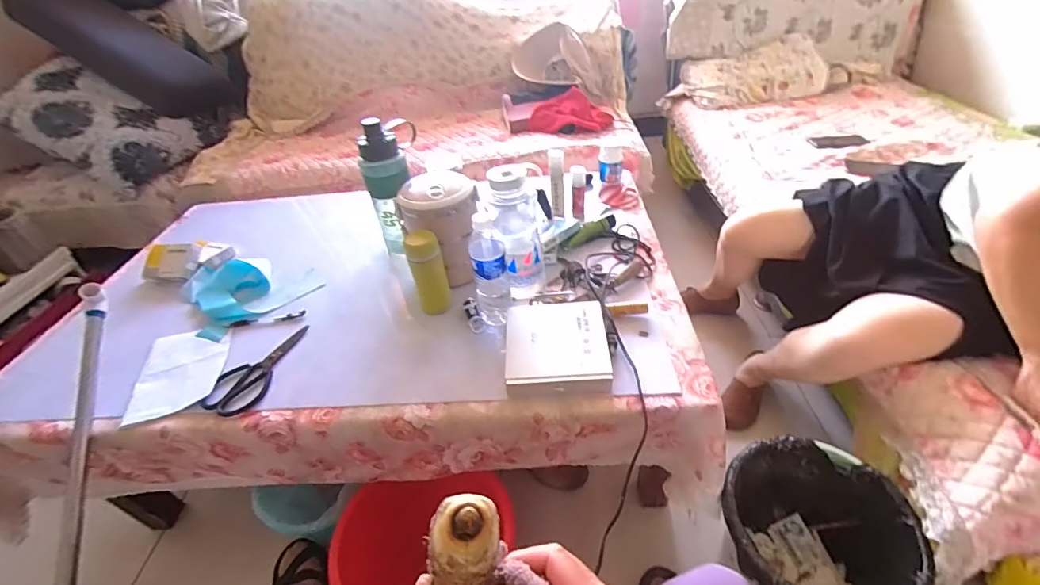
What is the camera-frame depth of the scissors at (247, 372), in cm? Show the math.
Opposite edges: (199, 405), (309, 326)
Real size parallel to the image plane ≈ 24.1 cm
Size in the image = √((309 − 199)² + (405 − 326)²) = 135 px
Focal length ≈ 440 px
Distance from the camera = focal length × real size ÷ size in the image = 440 × 24.1 ÷ 135 = 78.5 cm
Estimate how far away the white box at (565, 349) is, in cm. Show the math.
Opposite edges: (504, 350), (610, 350)
Real size parallel to the image plane ≈ 17.3 cm
Size in the image = 610 − 504 = 106 px
Distance from the camera = focal length × real size ÷ size in the image = 440 × 17.3 ÷ 106 = 71.8 cm
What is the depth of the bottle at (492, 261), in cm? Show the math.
Opposite edges: (482, 211), (496, 326)
Real size parallel to the image plane ≈ 20.0 cm
Size in the image = √((496 − 482)² + (326 − 211)²) = 116 px
Distance from the camera = focal length × real size ÷ size in the image = 440 × 20.0 ÷ 116 = 75.9 cm
